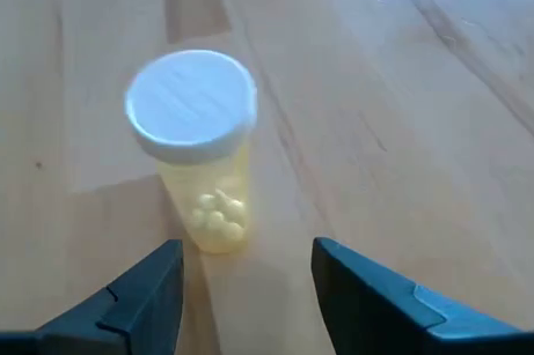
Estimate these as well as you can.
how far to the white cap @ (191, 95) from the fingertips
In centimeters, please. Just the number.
5.3
